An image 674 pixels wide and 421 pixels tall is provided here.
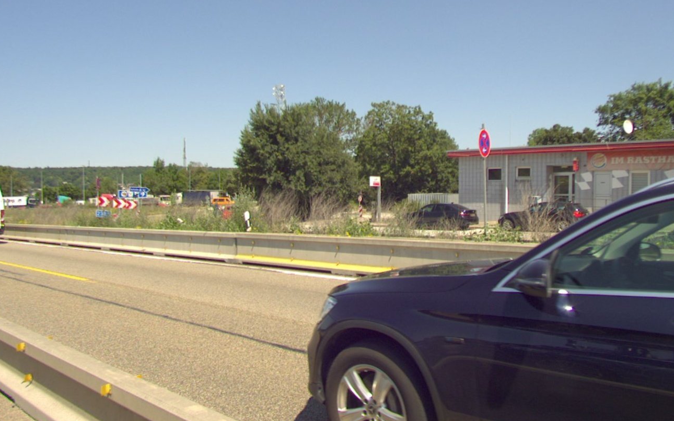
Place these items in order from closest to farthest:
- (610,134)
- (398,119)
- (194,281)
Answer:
(194,281) < (610,134) < (398,119)

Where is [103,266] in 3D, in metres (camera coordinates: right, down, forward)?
(-6.38, 1.48, 14.54)

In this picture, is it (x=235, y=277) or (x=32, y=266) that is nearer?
(x=235, y=277)

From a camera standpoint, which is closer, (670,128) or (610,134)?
(670,128)

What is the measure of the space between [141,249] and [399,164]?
50.6m

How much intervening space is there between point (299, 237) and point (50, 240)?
1642 cm

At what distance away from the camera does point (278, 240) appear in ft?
42.0

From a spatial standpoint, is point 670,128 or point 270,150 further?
point 670,128

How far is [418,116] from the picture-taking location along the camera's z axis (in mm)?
63961

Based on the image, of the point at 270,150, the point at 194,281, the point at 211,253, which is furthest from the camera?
the point at 270,150

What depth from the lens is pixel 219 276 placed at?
1195 centimetres

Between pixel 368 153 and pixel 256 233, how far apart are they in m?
55.4

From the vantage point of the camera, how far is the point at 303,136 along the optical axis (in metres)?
39.9

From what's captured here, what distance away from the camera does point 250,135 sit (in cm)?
4048

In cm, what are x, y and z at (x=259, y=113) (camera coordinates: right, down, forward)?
(-613, -752, 4140)

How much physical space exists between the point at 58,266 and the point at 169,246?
9.92 feet

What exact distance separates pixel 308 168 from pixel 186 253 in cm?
2343

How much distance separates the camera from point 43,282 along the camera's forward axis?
11.3m

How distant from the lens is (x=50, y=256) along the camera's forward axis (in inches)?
720

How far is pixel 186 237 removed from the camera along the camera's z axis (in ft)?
51.6

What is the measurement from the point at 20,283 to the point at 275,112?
31.7m

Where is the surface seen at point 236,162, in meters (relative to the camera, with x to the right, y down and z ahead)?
(-7.90, -3.70, 41.41)

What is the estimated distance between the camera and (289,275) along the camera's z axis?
11.8 metres
